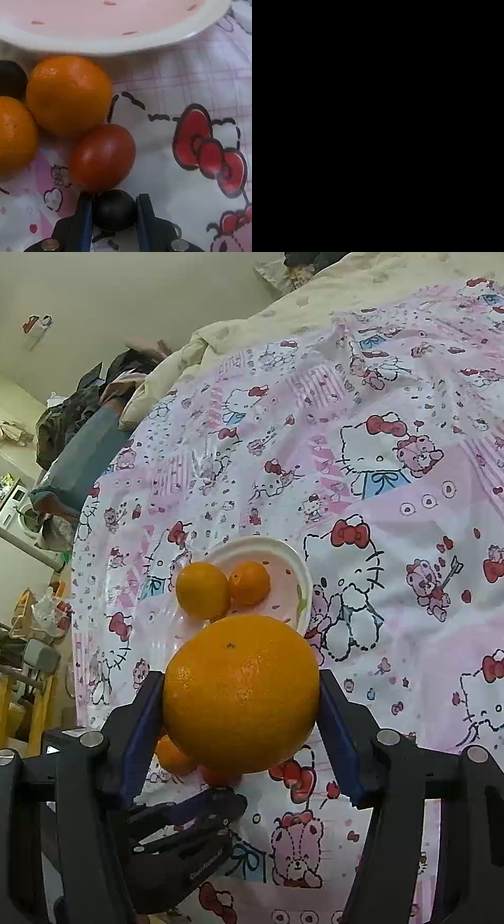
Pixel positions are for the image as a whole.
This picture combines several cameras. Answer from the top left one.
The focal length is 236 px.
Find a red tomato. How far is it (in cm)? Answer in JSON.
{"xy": [103, 157], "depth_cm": 10.9}
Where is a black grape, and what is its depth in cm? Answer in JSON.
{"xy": [113, 209], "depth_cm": 10.9}
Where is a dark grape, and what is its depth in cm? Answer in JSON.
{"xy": [6, 79], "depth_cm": 11.5}
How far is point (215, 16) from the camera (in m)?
0.12
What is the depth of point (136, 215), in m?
0.11
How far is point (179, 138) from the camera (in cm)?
12.8
